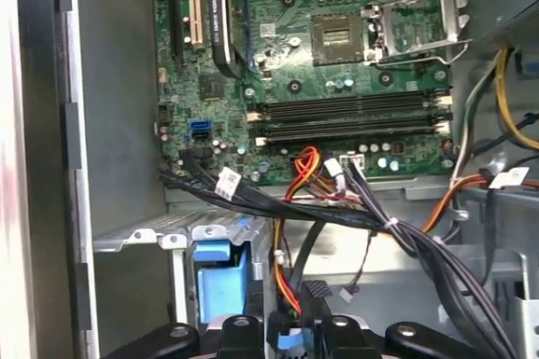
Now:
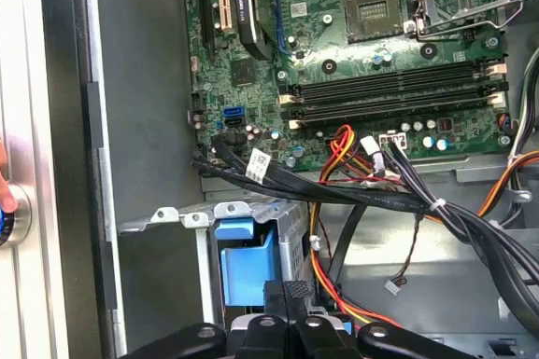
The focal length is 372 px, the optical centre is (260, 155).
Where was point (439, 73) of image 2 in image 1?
[394, 99]
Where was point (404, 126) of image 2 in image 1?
[362, 147]
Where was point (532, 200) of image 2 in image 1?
[469, 219]
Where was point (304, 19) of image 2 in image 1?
[273, 39]
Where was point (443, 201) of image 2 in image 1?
[395, 220]
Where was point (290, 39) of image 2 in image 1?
[259, 58]
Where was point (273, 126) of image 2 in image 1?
[239, 141]
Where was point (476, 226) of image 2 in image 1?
[423, 243]
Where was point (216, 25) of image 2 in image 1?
[186, 39]
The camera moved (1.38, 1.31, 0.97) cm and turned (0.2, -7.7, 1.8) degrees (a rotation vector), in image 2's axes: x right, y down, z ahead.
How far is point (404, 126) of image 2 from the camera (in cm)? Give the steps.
Same point in image 1: (362, 147)
Lens distortion: small
Corrected for the turn = (362, 147) rotated by (-0.2, 7.7, -1.8) degrees = (418, 144)
Parallax in y = 144 - 126 = 18 px
Pixels from centre = 144 - 155 = -11 px
Depth = (focal length * move down - pixels from centre * move ahead) / parallax = (372 * 1.31 - (-11) * 0.97) / 18 = (487.32 - (-10.67)) / 18 = 497.99 / 18 = 27.7 cm
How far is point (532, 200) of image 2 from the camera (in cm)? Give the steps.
Same point in image 1: (469, 219)
Lens distortion: small
Corrected for the turn = (469, 219) rotated by (-0.2, 7.7, -1.8) degrees = (543, 218)
Parallax in y = 218 - 200 = 18 px
Pixels from centre = 218 - 155 = 63 px
Depth = (focal length * move down - pixels from centre * move ahead) / parallax = (372 * 1.31 - 63 * 0.97) / 18 = (487.32 - 61.11) / 18 = 426.21 / 18 = 23.7 cm
